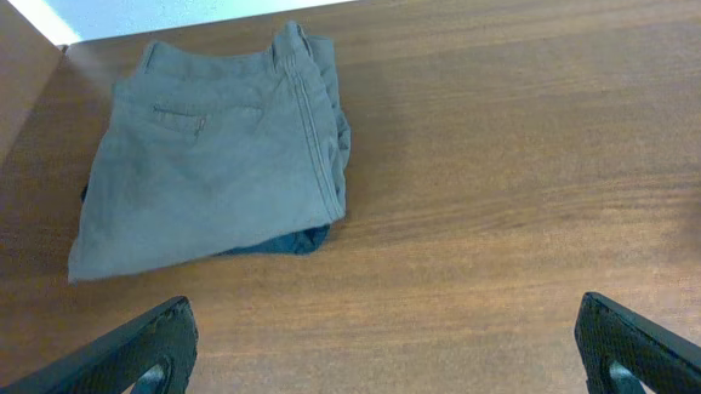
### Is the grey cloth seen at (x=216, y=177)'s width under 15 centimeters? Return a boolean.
false

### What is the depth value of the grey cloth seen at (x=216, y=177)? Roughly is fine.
Roughly 14 inches from the viewpoint.

